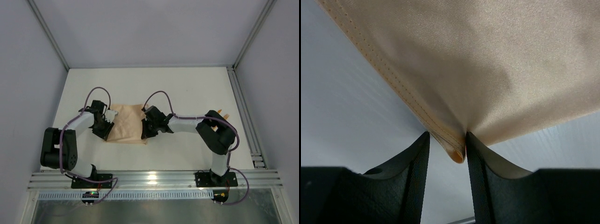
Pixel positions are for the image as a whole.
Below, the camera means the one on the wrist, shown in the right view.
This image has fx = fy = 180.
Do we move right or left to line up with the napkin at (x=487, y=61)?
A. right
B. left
A. right

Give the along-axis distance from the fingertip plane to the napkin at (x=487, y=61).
1.3 cm

